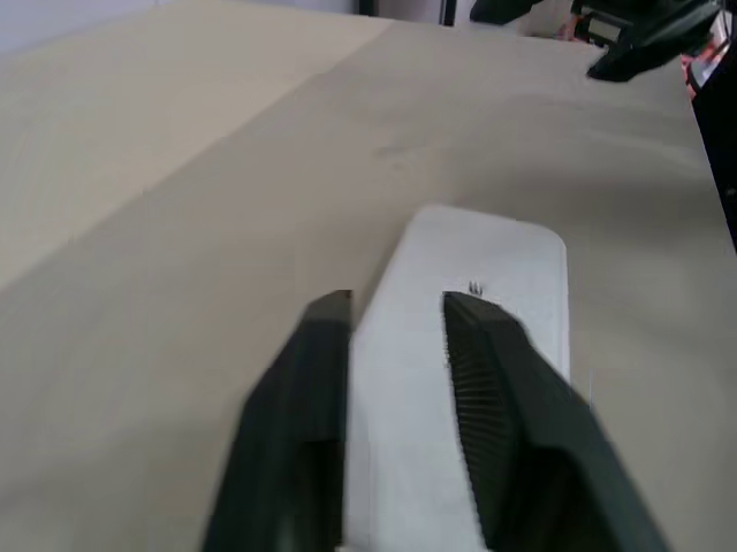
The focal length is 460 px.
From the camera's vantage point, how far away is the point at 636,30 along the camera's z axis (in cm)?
22.0

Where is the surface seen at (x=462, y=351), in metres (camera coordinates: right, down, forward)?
(0.017, 0.013, 0.081)

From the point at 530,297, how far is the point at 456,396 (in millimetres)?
147

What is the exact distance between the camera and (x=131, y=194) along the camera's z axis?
316 millimetres

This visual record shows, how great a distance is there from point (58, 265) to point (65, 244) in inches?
0.81

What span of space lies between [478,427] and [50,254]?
0.283 meters

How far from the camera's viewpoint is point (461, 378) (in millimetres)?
82

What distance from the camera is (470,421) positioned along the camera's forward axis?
0.251 feet

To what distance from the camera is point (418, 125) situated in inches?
16.43

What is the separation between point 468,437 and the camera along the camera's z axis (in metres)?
0.078

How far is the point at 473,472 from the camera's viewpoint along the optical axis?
0.075 m

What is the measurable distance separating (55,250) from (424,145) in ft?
0.913

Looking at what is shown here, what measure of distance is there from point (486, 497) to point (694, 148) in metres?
0.461

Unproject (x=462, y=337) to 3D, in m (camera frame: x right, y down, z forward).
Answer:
(0.017, 0.011, 0.081)

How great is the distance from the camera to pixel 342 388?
0.068 m

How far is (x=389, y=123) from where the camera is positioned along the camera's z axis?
417 millimetres

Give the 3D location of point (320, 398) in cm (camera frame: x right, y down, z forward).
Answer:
(-0.7, 1.7, 6.6)
